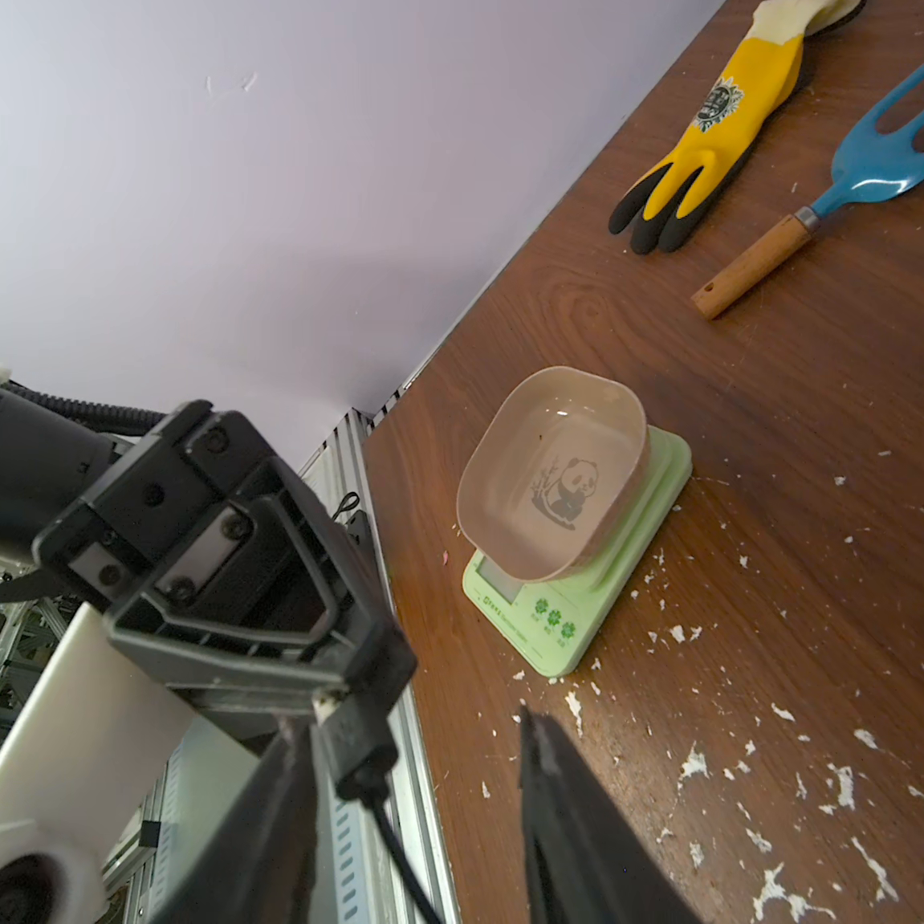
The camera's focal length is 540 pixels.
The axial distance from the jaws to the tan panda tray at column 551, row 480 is 11.8in.
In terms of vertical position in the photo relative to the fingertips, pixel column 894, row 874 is further down.
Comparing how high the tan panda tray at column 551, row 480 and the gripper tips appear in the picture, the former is higher.
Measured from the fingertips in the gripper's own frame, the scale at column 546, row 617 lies 4.1in to the right, 7.4in down and 9.2in forward.
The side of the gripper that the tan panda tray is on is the right.
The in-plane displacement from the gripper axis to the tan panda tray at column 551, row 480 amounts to 4.5in to the right and 4.7in down.
